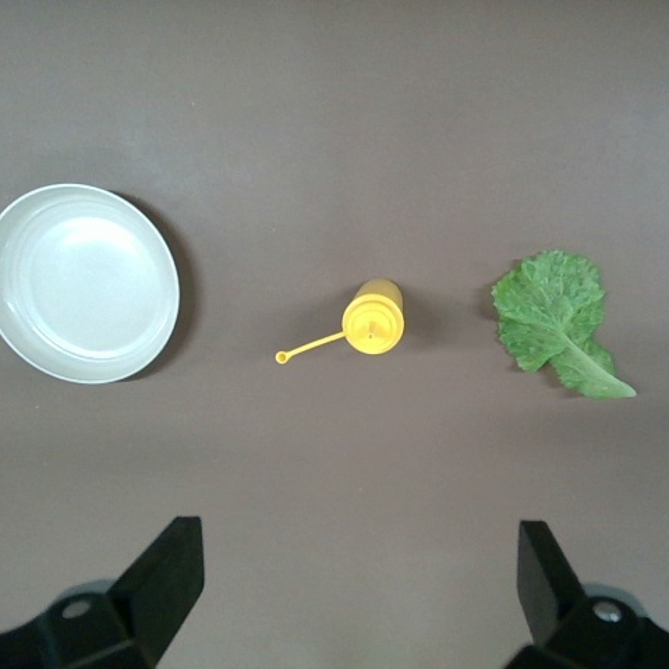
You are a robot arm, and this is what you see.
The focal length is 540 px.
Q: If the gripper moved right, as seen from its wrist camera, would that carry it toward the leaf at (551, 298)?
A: yes
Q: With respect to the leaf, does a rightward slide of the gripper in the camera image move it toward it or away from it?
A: toward it
